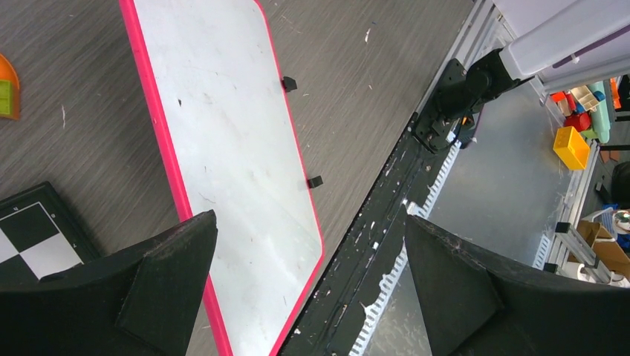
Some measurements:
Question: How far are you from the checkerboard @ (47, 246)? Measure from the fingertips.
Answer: Approx. 310 millimeters

